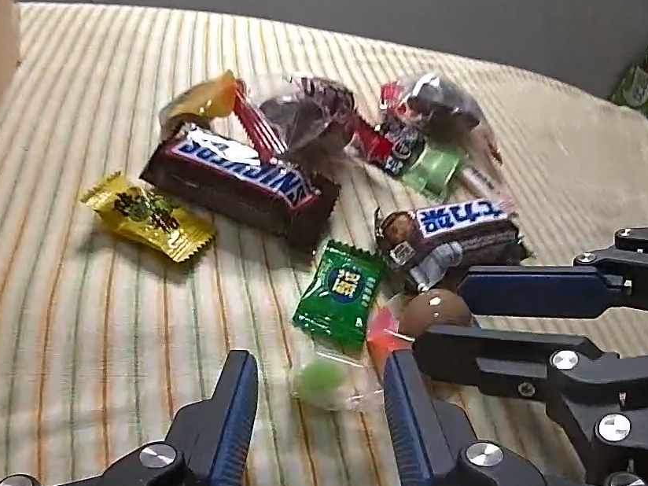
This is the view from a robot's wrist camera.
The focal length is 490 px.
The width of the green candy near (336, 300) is 0.023 m.
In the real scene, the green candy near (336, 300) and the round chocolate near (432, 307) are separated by 0.034 m, point to point.
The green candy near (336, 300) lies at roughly 0.166 m from the camera.
